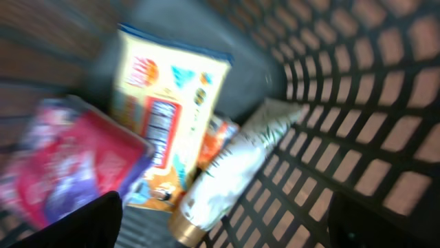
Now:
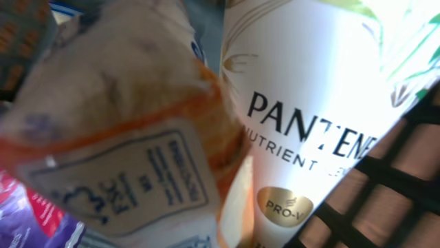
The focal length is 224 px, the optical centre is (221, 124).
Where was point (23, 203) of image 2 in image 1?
[89, 173]
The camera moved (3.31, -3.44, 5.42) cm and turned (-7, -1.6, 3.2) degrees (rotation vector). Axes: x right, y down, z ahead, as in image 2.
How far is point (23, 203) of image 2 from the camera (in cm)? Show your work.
Match in image 1: (89, 173)
Lens distortion: small
Without the rotation = (89, 173) rotated by (7, 1.6, -3.2) degrees = (102, 151)
Shift in x = 102 - 23 = 79 px
Pixels from centre = 102 - 221 = -119 px
Depth = (focal length * move right - pixels from centre * move ahead) / shift = (224 * 3.31 - (-119) * 5.42) / 79 = (741.44 - (-644.98)) / 79 = 1386.42 / 79 = 17.5 cm
